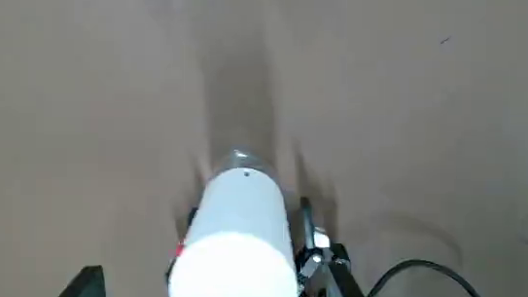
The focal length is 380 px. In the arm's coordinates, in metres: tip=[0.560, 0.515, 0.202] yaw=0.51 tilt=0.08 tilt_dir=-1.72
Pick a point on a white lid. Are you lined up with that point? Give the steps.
White lid: at (235, 270)
Going straight down, the gripper lands at: (220, 258)
Gap right in the picture ≈ 0.007 m
Gap up in the picture ≈ -0.006 m
Picture right, in the arm's axes = (cos(yaw), sin(yaw)) = (cos(0.51), sin(0.51)) = (0.873, 0.488)
Picture up, in the arm's axes = (-sin(yaw), cos(yaw)) = (-0.488, 0.873)
Move = gap right · picture right + gap up · picture up = 0.007 · (0.873, 0.488) + (-0.006) · (-0.488, 0.873) = (0.009, -0.002) m
Target = tip + move = (0.560, 0.515) + (0.009, -0.002) = (0.569, 0.513) m
Length of the move = √(0.009² + (-0.002)²) = 0.009 m
Lined up (within 0.02 m)? 0.009 < 0.02, so yes
